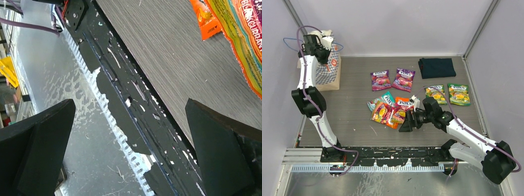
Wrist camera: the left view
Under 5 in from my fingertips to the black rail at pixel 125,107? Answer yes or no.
No

